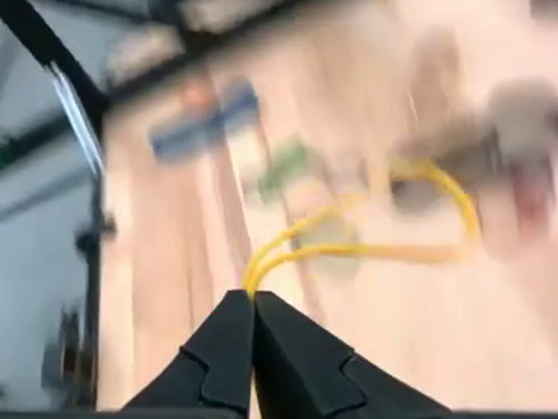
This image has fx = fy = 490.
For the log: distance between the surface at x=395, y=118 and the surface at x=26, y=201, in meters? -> 2.176 m.
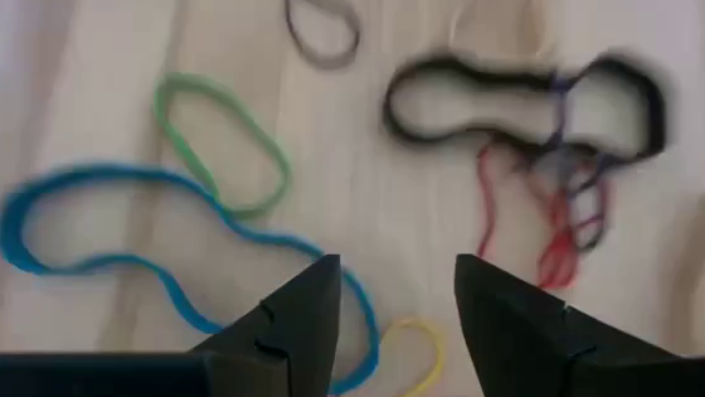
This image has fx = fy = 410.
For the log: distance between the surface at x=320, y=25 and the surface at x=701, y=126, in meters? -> 0.208 m.
